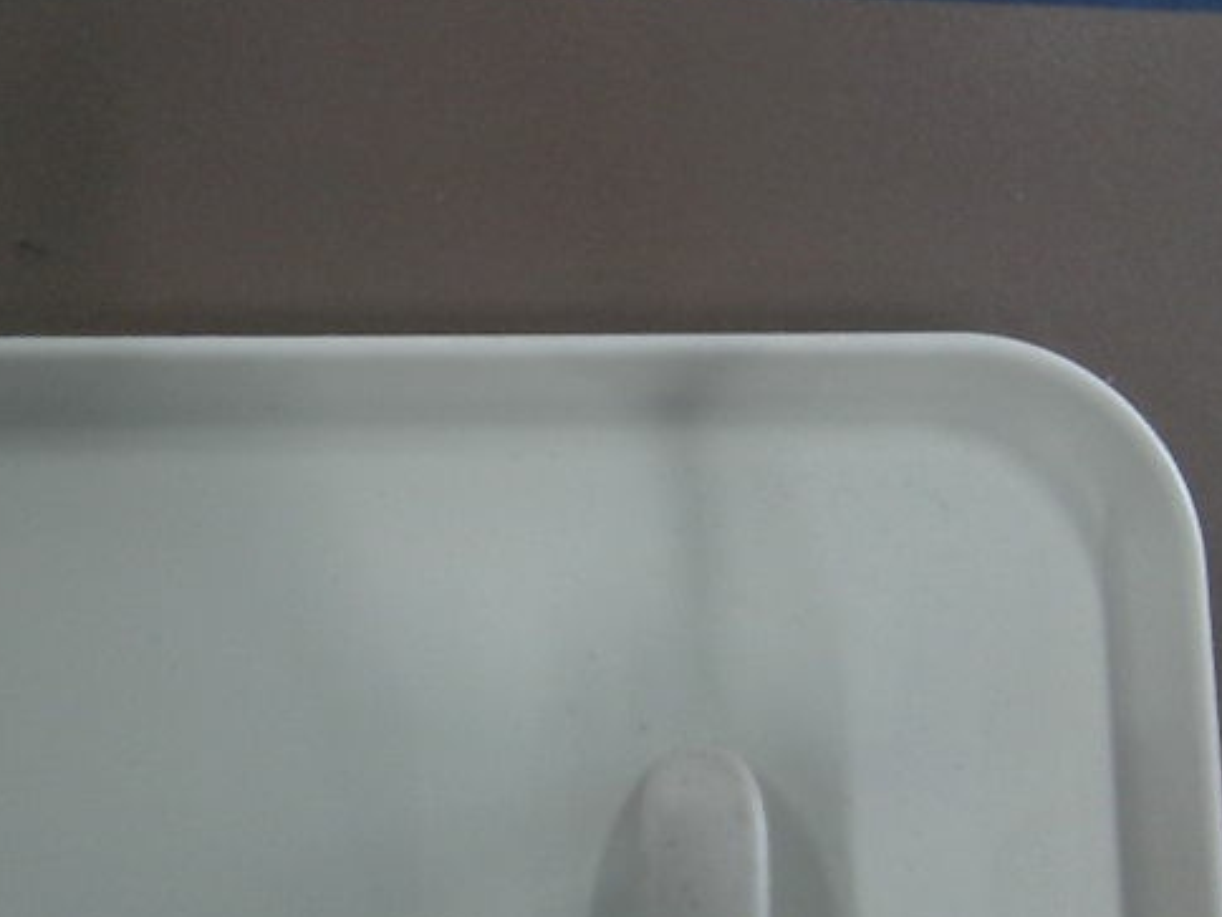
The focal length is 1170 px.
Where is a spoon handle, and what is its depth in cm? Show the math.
Pixel: (675, 882)
Opposite edges: (644, 892), (765, 889)
Size in the image = √((765 − 644)² + (892 − 889)²) = 121 px
True size ≈ 1.7 cm
Depth = focal length × true size / size in the image = 1170 × 1.7 / 121 = 16.4 cm
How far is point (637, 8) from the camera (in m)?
0.185
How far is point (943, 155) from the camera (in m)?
0.184
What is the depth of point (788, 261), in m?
0.181
